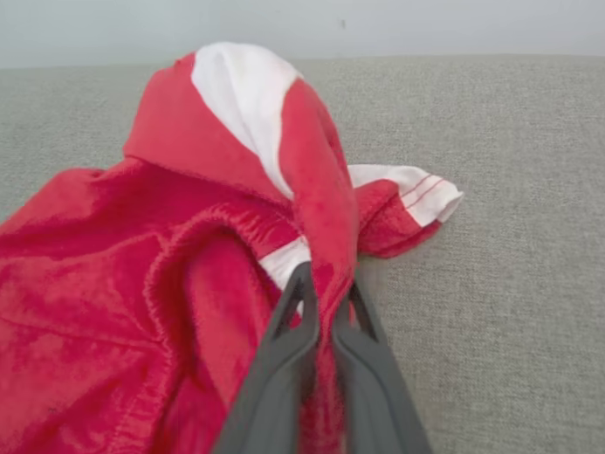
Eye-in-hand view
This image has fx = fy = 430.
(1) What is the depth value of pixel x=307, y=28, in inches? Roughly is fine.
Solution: 20
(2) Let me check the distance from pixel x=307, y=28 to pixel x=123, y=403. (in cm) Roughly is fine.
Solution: 48
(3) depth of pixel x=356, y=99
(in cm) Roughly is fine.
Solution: 26
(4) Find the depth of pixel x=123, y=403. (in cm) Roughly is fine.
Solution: 15
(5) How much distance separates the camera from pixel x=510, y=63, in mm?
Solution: 271
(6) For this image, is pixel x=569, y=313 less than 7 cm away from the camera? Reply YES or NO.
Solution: NO
